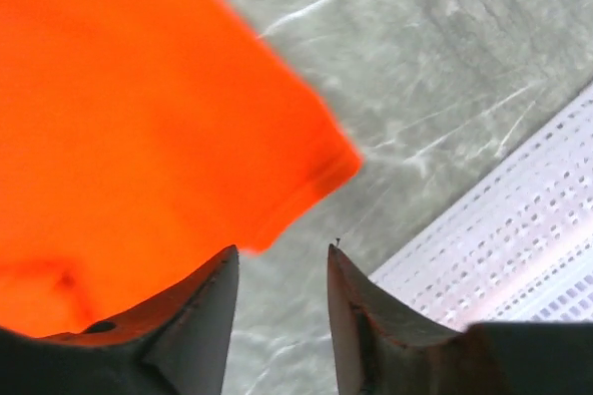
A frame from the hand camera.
Query: How much space is there between your fingertips and the orange cloth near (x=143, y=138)? Measure in mm. No need to be exact.
Result: 115
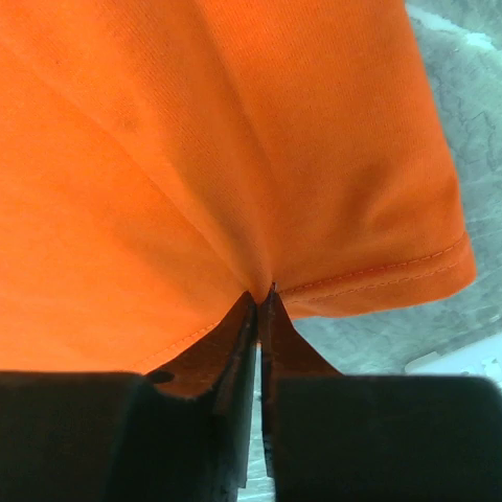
Query: How much space is there between your fingertips and the orange cloth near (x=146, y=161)? Measure in mm. No need to be exact.
Result: 66
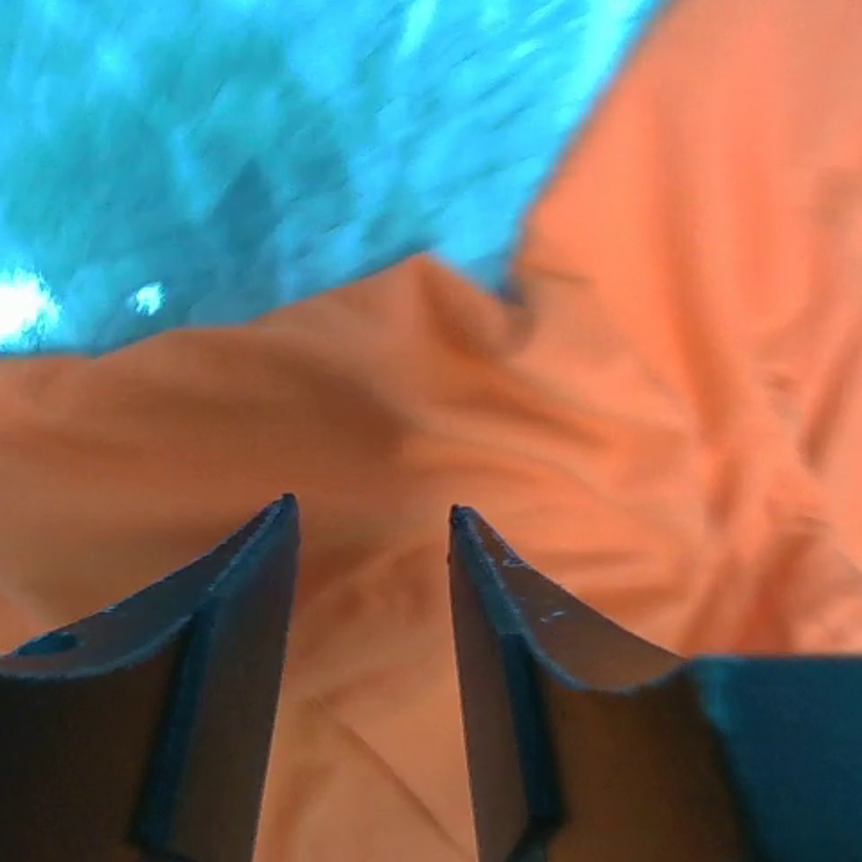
Query: How much space is there between your fingertips and the orange cloth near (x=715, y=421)? Measure in mm. No need to be exact.
Result: 138
